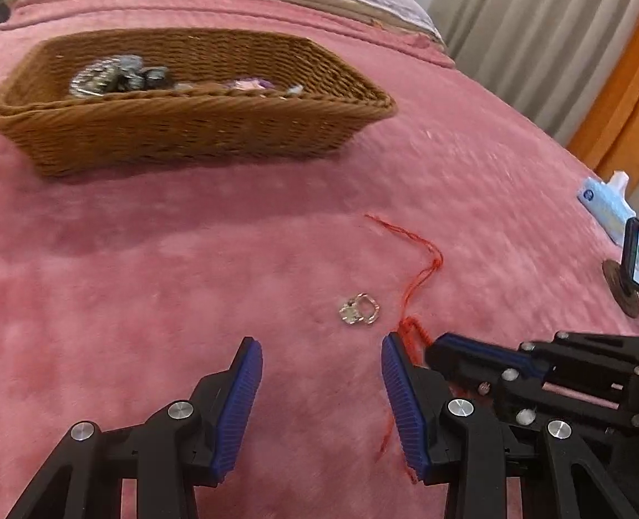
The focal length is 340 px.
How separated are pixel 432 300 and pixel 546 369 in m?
0.081

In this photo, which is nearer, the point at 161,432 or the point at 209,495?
the point at 161,432

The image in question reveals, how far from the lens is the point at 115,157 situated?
0.179 m

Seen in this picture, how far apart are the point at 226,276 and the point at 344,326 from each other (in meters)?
0.062

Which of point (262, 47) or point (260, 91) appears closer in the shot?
point (260, 91)

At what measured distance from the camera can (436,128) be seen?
1.405ft

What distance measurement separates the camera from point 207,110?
163 millimetres

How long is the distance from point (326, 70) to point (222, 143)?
153 millimetres

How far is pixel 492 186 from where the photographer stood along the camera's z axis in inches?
13.82

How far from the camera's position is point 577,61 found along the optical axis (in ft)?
3.734

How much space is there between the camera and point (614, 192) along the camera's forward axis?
46.1 centimetres

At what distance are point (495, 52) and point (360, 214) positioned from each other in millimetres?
2060

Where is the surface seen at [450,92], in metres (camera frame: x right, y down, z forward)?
(0.310, -0.400, 0.703)

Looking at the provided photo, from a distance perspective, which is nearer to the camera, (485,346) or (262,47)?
(485,346)

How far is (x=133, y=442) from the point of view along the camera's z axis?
6.4cm

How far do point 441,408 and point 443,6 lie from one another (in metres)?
2.609

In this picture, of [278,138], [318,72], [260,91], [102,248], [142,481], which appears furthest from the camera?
[318,72]

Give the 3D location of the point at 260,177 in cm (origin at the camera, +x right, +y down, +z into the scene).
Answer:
(-4.0, -5.5, 22.2)

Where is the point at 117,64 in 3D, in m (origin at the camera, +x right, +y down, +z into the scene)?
(-0.145, -0.139, 0.183)

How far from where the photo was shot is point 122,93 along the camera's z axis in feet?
0.461

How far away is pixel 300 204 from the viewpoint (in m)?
0.215

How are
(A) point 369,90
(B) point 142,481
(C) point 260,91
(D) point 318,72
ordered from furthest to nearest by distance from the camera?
(D) point 318,72
(A) point 369,90
(C) point 260,91
(B) point 142,481

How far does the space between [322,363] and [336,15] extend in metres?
1.280
